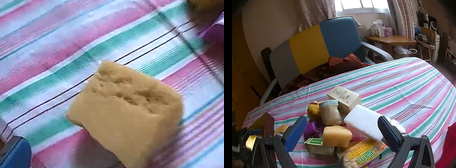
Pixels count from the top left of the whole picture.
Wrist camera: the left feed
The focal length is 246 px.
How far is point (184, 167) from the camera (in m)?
0.167
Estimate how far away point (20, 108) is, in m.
0.204
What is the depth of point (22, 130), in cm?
19.2
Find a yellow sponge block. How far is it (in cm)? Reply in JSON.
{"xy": [127, 118], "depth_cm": 15.7}
